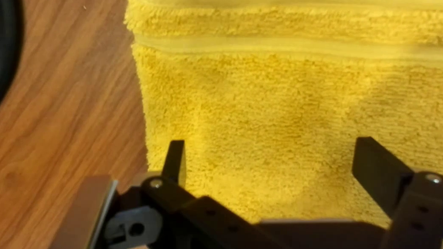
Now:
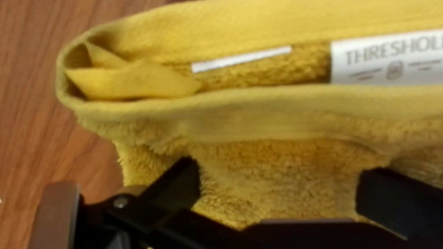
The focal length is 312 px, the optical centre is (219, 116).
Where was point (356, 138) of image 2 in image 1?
moved
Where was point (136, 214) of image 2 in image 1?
on the gripper
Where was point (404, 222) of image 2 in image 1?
on the gripper
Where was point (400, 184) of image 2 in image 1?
on the gripper
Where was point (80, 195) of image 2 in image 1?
on the gripper
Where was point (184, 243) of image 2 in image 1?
on the gripper
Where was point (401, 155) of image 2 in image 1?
moved
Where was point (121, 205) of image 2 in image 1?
on the gripper
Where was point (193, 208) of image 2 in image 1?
on the gripper
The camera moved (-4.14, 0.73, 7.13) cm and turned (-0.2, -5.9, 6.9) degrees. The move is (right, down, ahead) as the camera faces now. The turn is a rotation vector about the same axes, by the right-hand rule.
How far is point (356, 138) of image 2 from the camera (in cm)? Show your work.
In image 1: it moved, so can't triangulate
Depth by eye ≈ 12.9 cm
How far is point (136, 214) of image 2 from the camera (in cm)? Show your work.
In image 1: it moves with the camera, so can't triangulate
Depth by eye ≈ 10.1 cm
